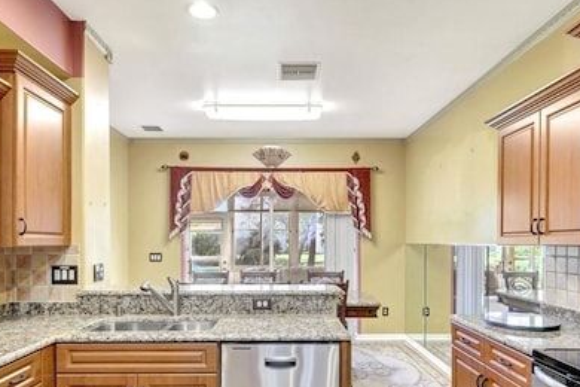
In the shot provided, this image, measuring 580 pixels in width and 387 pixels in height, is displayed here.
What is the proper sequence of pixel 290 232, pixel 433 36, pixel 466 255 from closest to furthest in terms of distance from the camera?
pixel 433 36 → pixel 466 255 → pixel 290 232

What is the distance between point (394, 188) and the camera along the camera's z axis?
6.44 m

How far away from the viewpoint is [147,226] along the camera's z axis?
6299 mm

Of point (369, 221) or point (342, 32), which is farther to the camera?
point (369, 221)

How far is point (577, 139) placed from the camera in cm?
227

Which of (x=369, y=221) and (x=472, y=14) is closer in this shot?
(x=472, y=14)

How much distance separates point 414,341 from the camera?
5.87 m

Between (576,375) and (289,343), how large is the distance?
126 centimetres

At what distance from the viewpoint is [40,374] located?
2.17m

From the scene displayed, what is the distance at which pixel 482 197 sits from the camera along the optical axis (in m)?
4.01

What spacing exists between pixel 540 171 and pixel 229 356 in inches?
75.9

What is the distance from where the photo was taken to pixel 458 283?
18.1ft

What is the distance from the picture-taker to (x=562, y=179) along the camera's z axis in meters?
2.35

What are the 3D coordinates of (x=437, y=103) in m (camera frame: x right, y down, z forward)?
(1.50, -0.89, 4.82)

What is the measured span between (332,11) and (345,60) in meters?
0.78

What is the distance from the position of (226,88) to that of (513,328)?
307 centimetres

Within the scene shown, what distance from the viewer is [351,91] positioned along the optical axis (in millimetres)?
4417

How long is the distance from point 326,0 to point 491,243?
2.33 meters

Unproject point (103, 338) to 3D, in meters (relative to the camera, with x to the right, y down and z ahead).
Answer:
(-0.96, 0.75, 2.31)

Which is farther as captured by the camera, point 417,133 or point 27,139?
point 417,133

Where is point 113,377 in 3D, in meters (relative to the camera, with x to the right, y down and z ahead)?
(-0.91, 0.94, 2.29)

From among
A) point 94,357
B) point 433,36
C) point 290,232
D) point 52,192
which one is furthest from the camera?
point 290,232

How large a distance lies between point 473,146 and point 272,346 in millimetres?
2853
